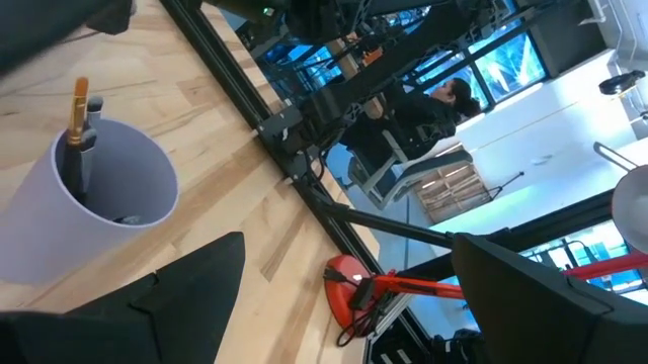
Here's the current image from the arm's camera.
The distance from the fingertips to the brush at (78, 111) is 17 cm.
